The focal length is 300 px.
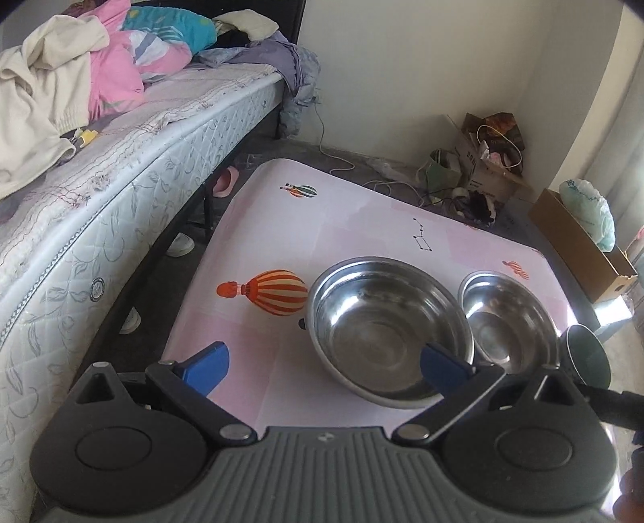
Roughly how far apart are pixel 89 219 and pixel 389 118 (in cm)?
161.4

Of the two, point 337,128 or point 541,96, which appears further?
point 337,128

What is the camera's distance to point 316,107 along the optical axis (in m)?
1.542

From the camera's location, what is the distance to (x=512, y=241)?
0.521 metres

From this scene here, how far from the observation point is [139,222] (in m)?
0.515

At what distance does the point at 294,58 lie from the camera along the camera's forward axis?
110.9 cm

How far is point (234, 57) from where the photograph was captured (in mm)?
996

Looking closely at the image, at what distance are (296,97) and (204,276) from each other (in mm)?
1177

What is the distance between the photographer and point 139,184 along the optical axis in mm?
475

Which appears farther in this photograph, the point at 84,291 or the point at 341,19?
the point at 341,19

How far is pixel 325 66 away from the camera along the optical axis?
4.496 feet

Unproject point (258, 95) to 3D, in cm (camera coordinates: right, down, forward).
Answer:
(-26.3, -70.7, 101.5)

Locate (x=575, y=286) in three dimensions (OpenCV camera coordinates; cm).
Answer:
(72.2, 3.3, 63.9)

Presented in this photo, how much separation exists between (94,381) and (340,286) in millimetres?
240

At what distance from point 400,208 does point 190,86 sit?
0.725m

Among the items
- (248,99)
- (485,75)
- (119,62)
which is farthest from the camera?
(485,75)

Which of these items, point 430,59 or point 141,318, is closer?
point 141,318

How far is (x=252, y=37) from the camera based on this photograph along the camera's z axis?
109.0cm

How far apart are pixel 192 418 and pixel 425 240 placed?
442 mm

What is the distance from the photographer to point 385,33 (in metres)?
1.189

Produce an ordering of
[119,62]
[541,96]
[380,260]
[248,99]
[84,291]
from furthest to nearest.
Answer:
1. [541,96]
2. [248,99]
3. [119,62]
4. [84,291]
5. [380,260]

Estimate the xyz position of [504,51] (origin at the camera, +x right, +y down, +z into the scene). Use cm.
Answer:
(99.7, -123.4, 108.3)

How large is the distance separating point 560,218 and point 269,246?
0.862 m
